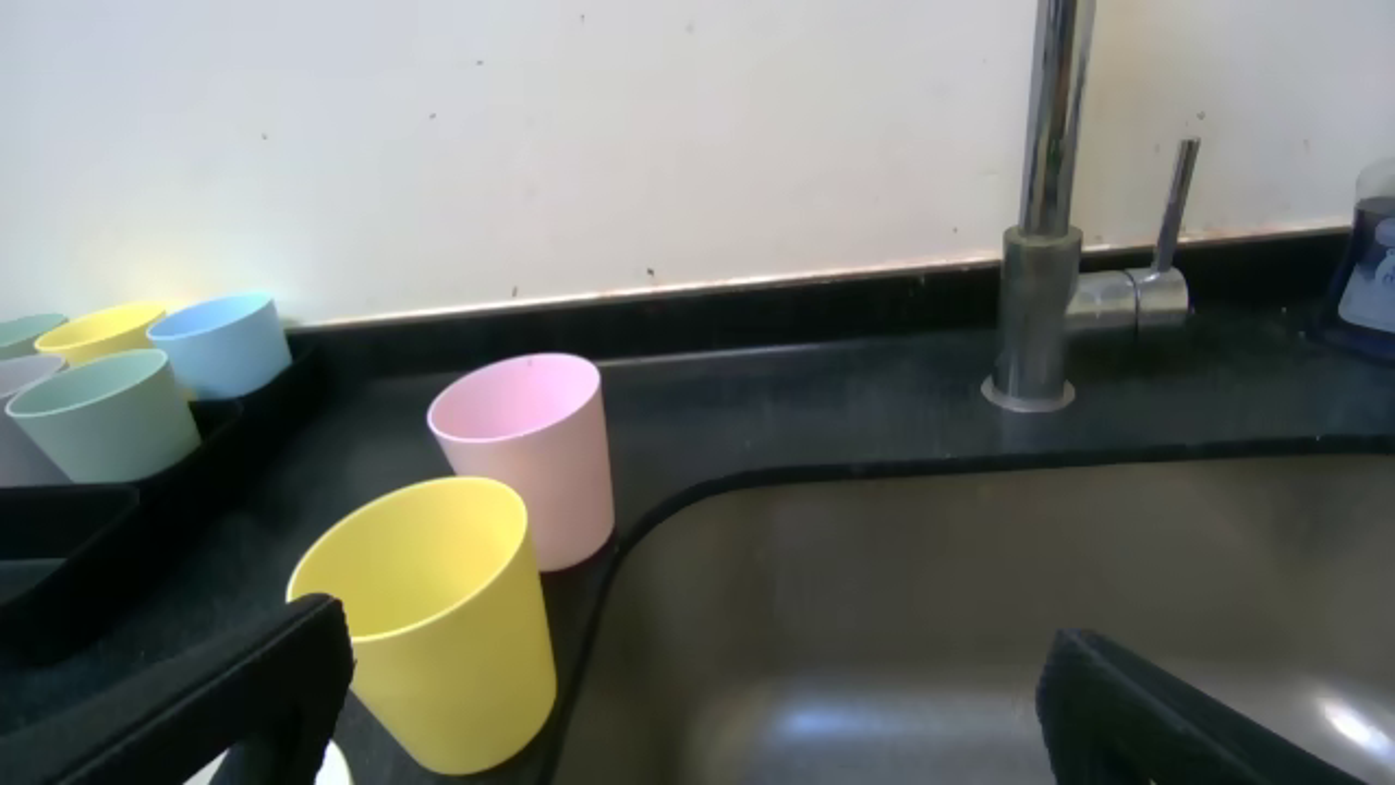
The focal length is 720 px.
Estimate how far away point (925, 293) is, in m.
0.47
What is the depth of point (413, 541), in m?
0.27
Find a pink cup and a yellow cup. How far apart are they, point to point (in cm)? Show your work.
Pink cup: pixel (506, 415), depth ~ 34.5 cm
Yellow cup: pixel (423, 563), depth ~ 26.9 cm
Difference in the image plane ~ 5.6 cm
Depth difference = 34.5 - 26.9 = 7.6 cm
Total distance = sqrt(difference in the image plane**2 + depth difference**2) = sqrt(5.6**2 + 7.6**2) = 9.4 cm
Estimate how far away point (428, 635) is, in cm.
20.9
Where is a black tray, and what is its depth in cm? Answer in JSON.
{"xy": [114, 541], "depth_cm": 35.2}
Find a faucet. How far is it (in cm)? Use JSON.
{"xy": [1058, 304], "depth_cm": 37.1}
